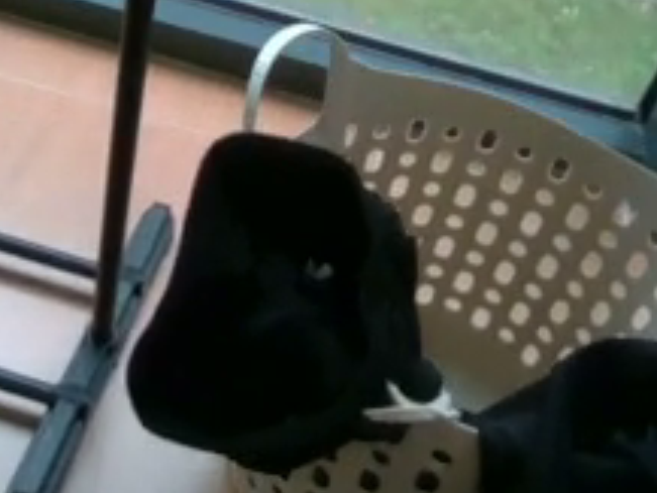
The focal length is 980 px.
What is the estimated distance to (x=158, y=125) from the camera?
1.175m

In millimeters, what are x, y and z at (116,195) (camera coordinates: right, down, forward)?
(-176, -44, 809)

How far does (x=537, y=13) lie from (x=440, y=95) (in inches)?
18.45

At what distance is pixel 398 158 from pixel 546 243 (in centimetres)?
16.1

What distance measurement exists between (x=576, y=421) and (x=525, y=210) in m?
0.344

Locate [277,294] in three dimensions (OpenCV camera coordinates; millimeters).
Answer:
(-33, 29, 623)

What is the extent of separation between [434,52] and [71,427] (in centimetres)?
73.0

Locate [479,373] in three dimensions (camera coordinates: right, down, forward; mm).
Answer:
(147, 123, 1004)

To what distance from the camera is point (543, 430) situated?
2.038 ft

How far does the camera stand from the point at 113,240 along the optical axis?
0.848 meters

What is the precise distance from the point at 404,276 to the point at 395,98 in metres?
0.283

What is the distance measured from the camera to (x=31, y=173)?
1067 millimetres

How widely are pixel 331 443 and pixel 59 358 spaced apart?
405 millimetres

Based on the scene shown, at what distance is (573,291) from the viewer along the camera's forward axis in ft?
3.080

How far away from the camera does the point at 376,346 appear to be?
0.598 metres

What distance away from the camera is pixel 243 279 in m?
0.619

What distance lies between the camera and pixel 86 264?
0.987 meters

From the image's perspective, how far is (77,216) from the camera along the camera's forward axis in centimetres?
104.2
